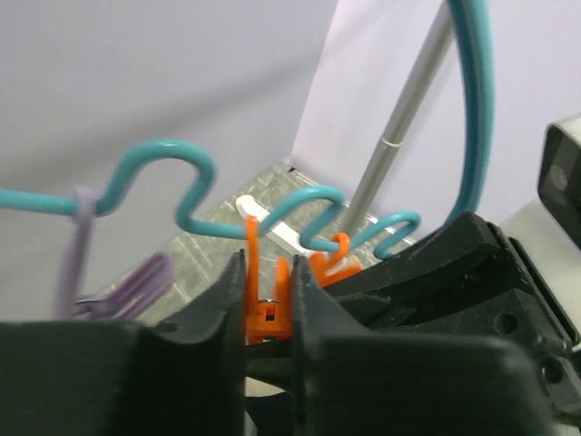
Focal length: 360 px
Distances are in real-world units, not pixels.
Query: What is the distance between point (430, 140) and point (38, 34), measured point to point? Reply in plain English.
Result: The distance of point (430, 140) from point (38, 34) is about 0.561 m.
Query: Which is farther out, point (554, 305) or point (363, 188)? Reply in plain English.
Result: Between point (554, 305) and point (363, 188), the more distant from the lens is point (363, 188).
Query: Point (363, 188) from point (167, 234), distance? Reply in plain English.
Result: A string stretched from point (363, 188) to point (167, 234) would measure 0.286 m.
